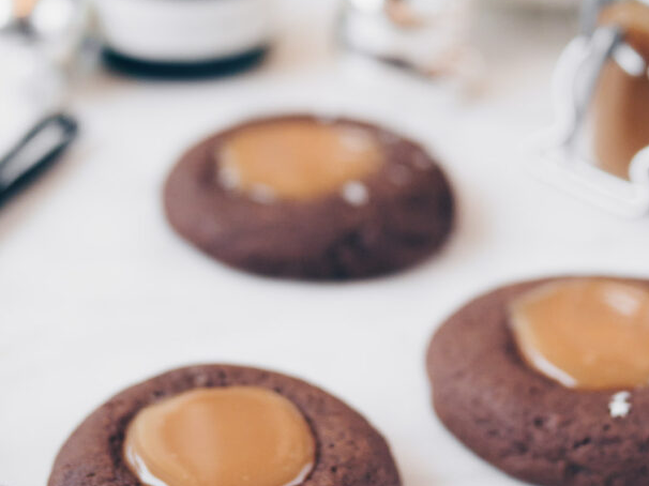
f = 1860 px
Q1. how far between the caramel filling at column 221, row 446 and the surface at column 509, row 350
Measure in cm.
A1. 5.8

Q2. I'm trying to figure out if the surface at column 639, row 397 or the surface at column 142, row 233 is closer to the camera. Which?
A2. surface at column 639, row 397

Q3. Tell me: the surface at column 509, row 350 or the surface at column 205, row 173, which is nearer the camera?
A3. surface at column 509, row 350

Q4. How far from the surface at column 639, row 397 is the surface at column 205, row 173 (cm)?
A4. 11.0

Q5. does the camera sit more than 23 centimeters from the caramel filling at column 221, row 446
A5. yes

